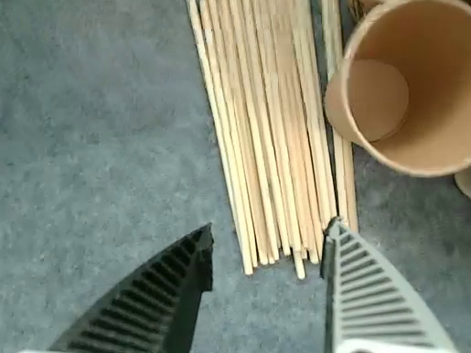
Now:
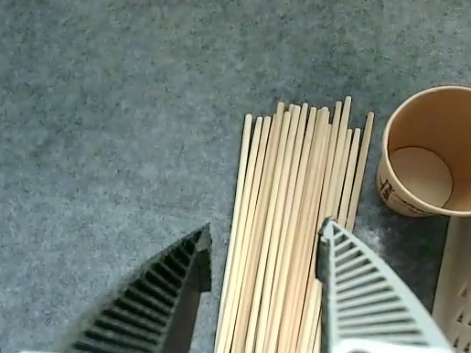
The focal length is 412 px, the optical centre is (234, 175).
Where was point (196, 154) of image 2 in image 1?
[154, 65]
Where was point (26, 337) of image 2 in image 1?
[68, 294]
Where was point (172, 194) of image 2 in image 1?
[145, 114]
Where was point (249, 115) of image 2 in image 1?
out of view
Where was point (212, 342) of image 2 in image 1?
[236, 240]
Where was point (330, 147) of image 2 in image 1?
out of view
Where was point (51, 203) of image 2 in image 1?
[37, 167]
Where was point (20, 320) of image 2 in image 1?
[57, 281]
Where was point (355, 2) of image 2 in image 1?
out of view
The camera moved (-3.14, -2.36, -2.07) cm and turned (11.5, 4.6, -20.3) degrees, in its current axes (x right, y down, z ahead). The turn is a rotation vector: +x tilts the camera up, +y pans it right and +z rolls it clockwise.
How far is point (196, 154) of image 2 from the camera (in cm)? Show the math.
Same point in image 1: (154, 65)
Lens distortion: small
Without the rotation = (154, 65) rotated by (-11.5, -4.6, 20.3) degrees = (152, 122)
Parallax in x = 152 − 196 = -44 px
Pixels from centre = 152 − 234 = -82 px
Depth = (focal length × move right − pixels from centre × move ahead) / parallax = (412 × (-3.14) − (-82) × (-2.07)) / (-44) = (-1293.68 − 169.74) / (-44) = -1463.42 / (-44) = 33.3 cm
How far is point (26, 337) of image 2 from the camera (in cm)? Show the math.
Same point in image 1: (68, 294)
Lens distortion: small
Without the rotation = (68, 294) rotated by (-11.5, -4.6, 20.3) degrees = (-35, 314)
Parallax in x = -35 − 26 = -61 px
Pixels from centre = -35 − 234 = -269 px
Depth = (focal length × move right − pixels from centre × move ahead) / parallax = (412 × (-3.14) − (-269) × (-2.07)) / (-61) = (-1293.68 − 556.83) / (-61) = -1850.51 / (-61) = 30.3 cm
